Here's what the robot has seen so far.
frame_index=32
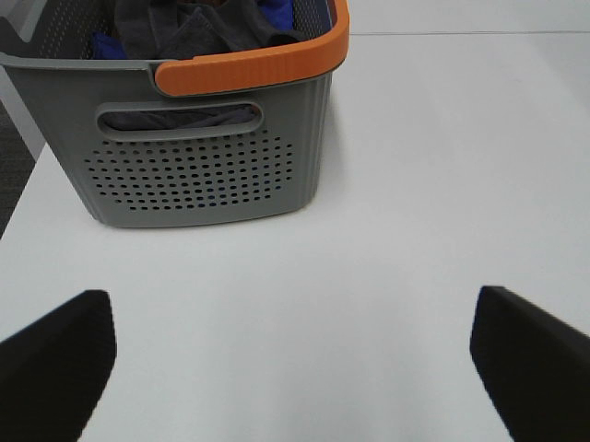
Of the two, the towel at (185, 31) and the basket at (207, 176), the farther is the towel.
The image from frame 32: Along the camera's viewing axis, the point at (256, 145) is 371 millimeters out.
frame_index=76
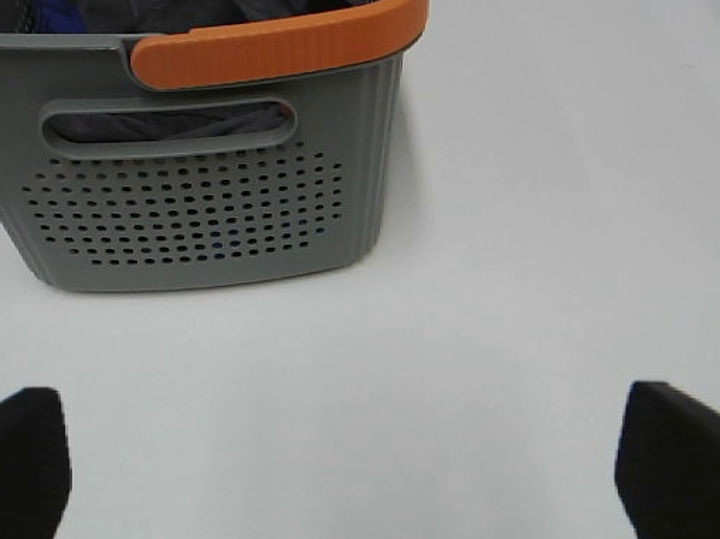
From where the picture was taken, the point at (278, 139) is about 351 millimeters away.
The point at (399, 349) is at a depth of 427 millimeters.
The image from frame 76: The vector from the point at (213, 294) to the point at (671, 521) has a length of 369 millimeters.
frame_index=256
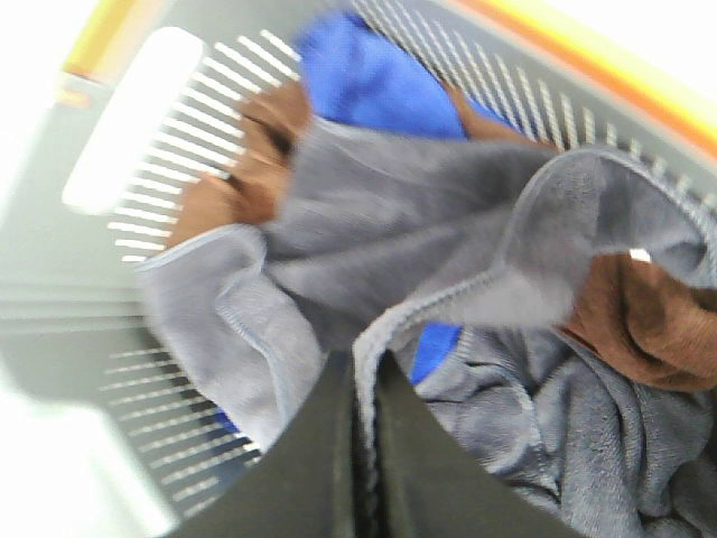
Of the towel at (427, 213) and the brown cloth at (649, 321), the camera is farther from the towel.
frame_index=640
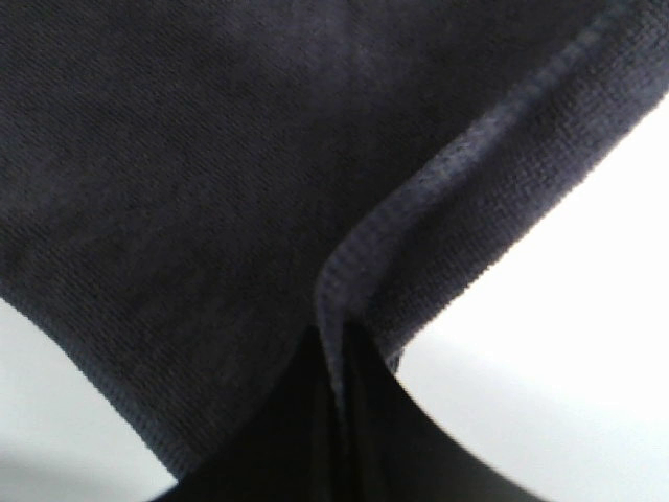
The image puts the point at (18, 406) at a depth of 191 millimeters.
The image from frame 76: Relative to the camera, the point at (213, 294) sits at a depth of 449 millimeters.
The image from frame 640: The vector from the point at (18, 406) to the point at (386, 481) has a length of 181 millimeters.
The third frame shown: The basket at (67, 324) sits 326 millimeters from the camera.
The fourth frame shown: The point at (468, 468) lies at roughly 66 millimeters from the camera.
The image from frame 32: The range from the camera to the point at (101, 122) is 338 millimeters.
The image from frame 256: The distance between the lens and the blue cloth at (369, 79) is 307 millimeters.
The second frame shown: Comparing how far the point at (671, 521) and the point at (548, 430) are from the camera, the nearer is the point at (671, 521).
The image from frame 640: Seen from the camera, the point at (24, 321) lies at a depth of 182 millimeters.
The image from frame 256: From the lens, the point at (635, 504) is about 248 millimeters away.
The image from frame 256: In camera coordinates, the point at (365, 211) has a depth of 318 millimeters.
